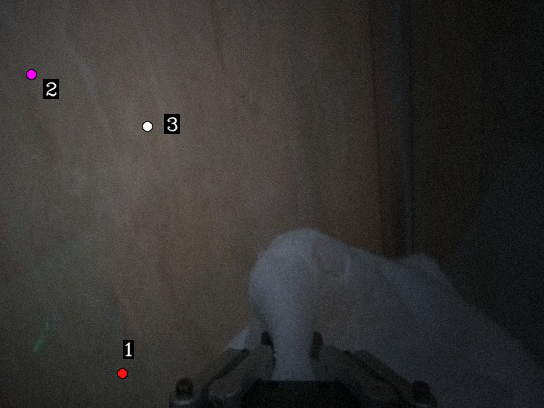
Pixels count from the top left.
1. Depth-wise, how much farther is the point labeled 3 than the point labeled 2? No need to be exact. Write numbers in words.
Fifty-five millimetres
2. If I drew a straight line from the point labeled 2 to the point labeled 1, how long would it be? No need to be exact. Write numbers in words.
One hundred eighty-four millimetres
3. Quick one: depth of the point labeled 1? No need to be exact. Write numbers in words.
Two hundred ninety-two millimetres
